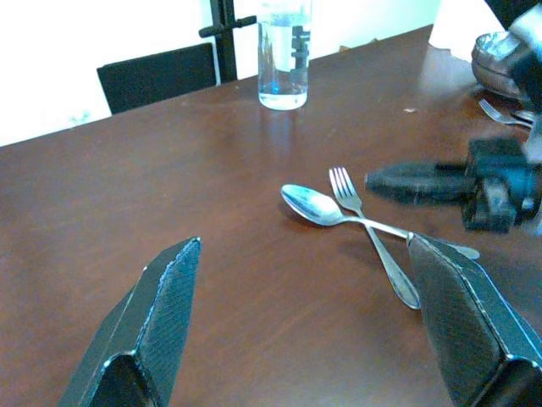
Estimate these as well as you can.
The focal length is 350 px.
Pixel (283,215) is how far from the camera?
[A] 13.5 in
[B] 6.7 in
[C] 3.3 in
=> [A]
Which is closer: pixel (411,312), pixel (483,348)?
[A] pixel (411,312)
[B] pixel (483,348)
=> [B]
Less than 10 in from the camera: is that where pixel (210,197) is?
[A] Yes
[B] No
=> [B]
